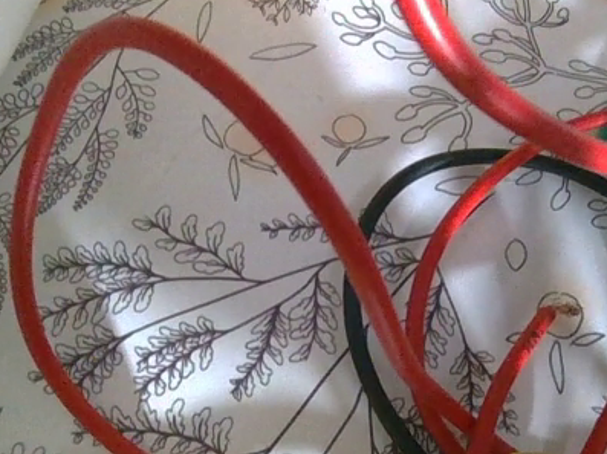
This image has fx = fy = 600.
(1) How far back from the lens is the spot at 184,141? In inches, please. Just the number.
Solution: 4.8
(2) How far back from the lens is the spot at 379,366? In inches, please. Just the number.
Solution: 4.1
(3) How far back from the lens is the spot at 311,138? In inches, please. Just the number.
Solution: 4.8
(4) How far back from the lens is the spot at 69,278? In inches, please. Just the number.
Solution: 4.3
(5) How far back from the lens is the spot at 95,395? In inches, please. Just the number.
Solution: 4.0
